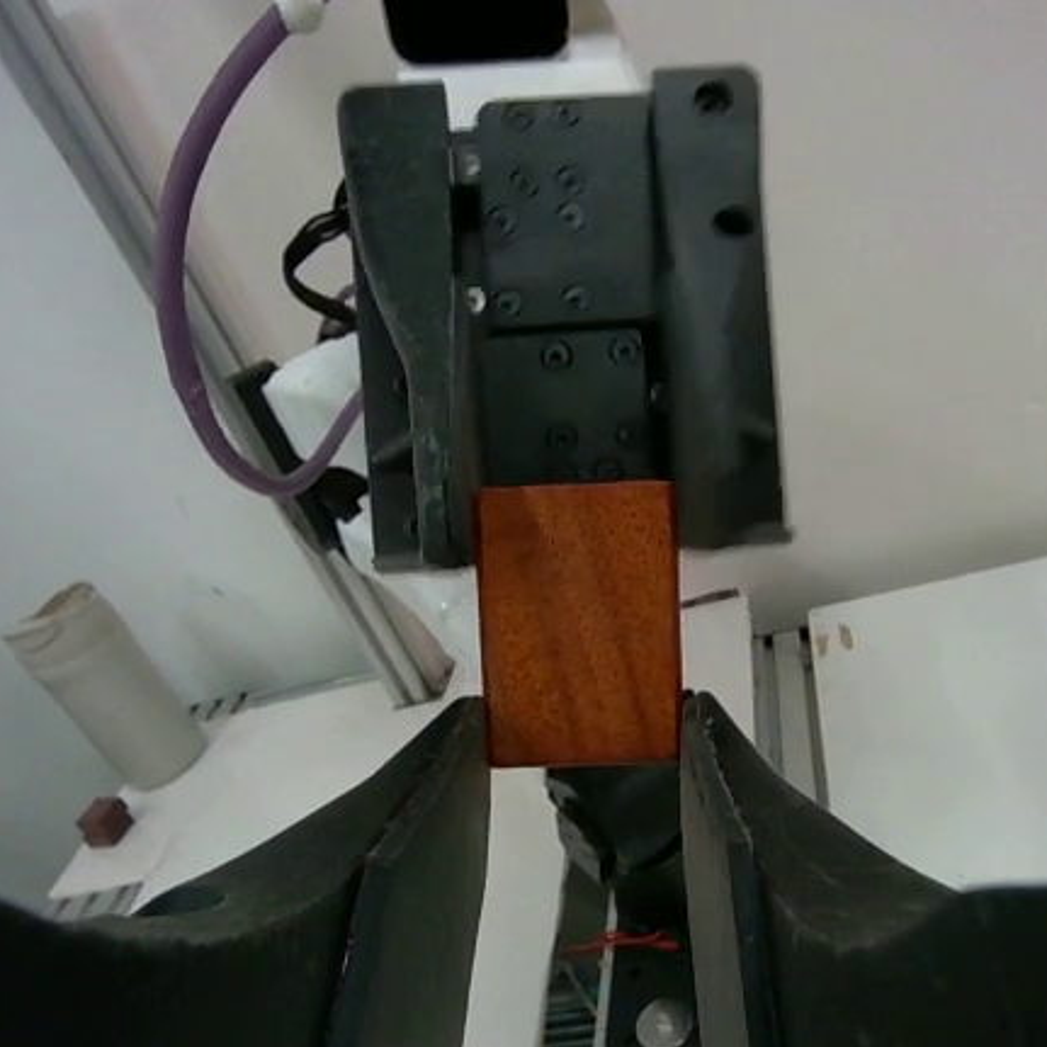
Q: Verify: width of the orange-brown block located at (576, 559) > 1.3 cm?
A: Yes
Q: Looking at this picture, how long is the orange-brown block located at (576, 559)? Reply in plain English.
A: The longest side of the orange-brown block located at (576, 559) is approximately 4.2 cm.
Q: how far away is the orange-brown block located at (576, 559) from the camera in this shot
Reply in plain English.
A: In this image, the depth of the orange-brown block located at (576, 559) is roughly 14.3 cm.
